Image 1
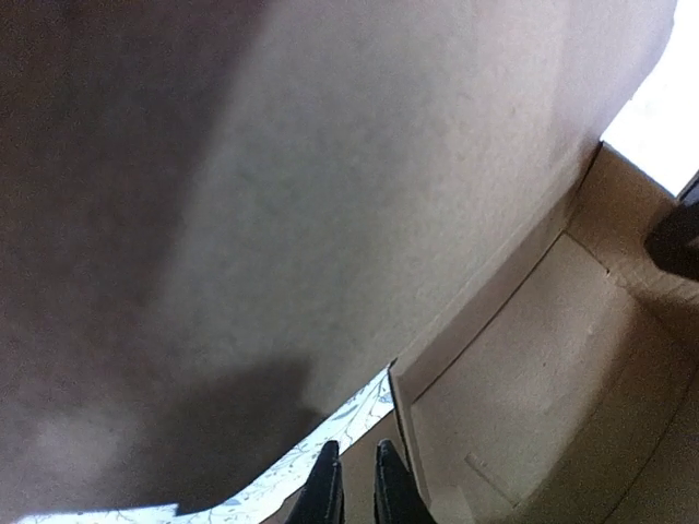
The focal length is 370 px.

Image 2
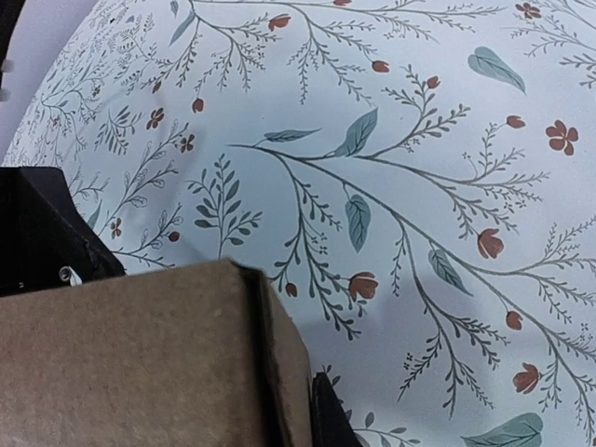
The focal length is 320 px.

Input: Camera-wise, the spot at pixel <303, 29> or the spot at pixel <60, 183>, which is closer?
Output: I'd say the spot at pixel <60, 183>.
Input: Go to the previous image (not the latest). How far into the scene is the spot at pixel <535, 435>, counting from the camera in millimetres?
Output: Maybe 121 millimetres.
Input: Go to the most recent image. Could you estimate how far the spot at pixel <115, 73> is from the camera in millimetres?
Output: 244 millimetres, roughly.
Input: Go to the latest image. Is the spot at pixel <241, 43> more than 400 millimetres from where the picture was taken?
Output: Nope
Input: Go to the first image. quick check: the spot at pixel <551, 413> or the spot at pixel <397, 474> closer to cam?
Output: The spot at pixel <397, 474> is the nearer one.
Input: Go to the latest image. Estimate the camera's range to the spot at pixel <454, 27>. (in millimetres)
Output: It's about 130 millimetres away.
